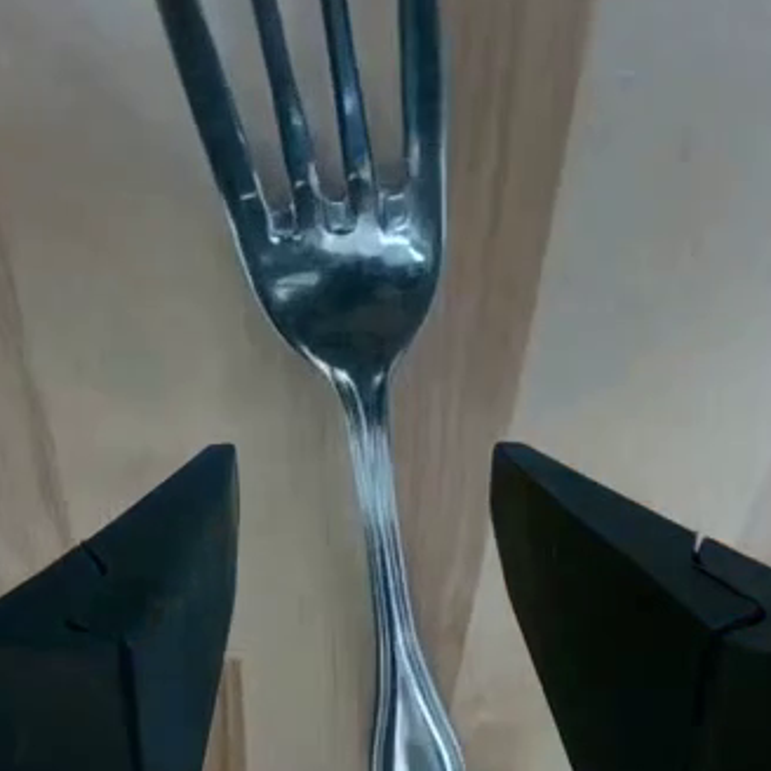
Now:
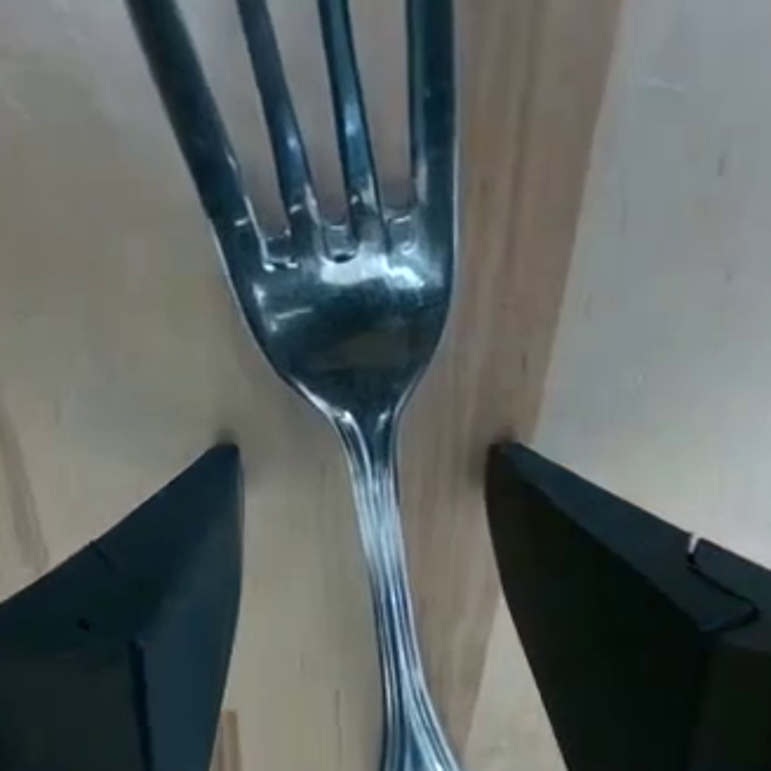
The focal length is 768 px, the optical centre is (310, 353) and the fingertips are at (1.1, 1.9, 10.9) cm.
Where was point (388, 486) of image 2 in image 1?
[382, 444]
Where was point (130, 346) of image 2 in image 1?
[147, 312]
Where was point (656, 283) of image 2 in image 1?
[626, 259]
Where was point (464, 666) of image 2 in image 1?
[452, 622]
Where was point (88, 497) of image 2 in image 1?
[105, 453]
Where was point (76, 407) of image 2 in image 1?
[96, 366]
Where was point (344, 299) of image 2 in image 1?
[343, 270]
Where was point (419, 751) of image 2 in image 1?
[412, 708]
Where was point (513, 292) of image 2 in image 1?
[496, 267]
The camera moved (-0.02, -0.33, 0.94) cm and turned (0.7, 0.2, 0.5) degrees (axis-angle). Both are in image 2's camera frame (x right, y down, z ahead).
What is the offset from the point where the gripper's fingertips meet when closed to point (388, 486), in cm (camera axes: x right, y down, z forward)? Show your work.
Match in image 1: (382, 444)
Lens distortion: small
Without the rotation = (382, 444) rotated by (-0.7, -0.2, -0.5) degrees = (380, 453)
Disparity in y = 453 - 486 = -33 px
Pixels from centre = 453 - 353 = 100 px
Depth = (focal length * move down - pixels from centre * move ahead) / disparity = (768 * (-0.33) - 100 * 0.94) / (-33) = (-253.44 - 94) / (-33) = -347.44 / (-33) = 10.5 cm
Right of the camera = (x - centre x) * depth / focal length = (388 - 310) * 10.5 / 768 = 1.1 cm
Down from the camera = (y - centre y) * depth / focal length = (486 - 353) * 10.5 / 768 = 1.8 cm
From the fingertips = (right, down, depth) - fingertips = (1.1, 1.8, 10.5) - (1.1, 1.9, 10.9) = (0.0, -0.1, -0.4) cm
Between the fingers? yes
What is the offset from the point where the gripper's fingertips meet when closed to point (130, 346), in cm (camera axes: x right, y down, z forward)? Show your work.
Match in image 1: (147, 312)
Lens distortion: small
Without the rotation = (147, 312) rotated by (-0.7, -0.2, -0.5) degrees = (144, 323)
Disparity in y = 323 - 346 = -23 px
Pixels from centre = 323 - 353 = -30 px
Depth = (focal length * move down - pixels from centre * move ahead) / disparity = (768 * (-0.33) - (-30) * 0.94) / (-23) = (-253.44 - (-28.2)) / (-23) = -225.24 / (-23) = 9.8 cm
Right of the camera = (x - centre x) * depth / focal length = (130 - 310) * 9.8 / 768 = -2.3 cm
Down from the camera = (y - centre y) * depth / focal length = (346 - 353) * 9.8 / 768 = -0.1 cm
From the fingertips = (right, down, depth) - fingertips = (-2.3, -0.1, 9.8) - (1.1, 1.9, 10.9) = (-3.4, -2.0, -1.1) cm
Between the fingers? no
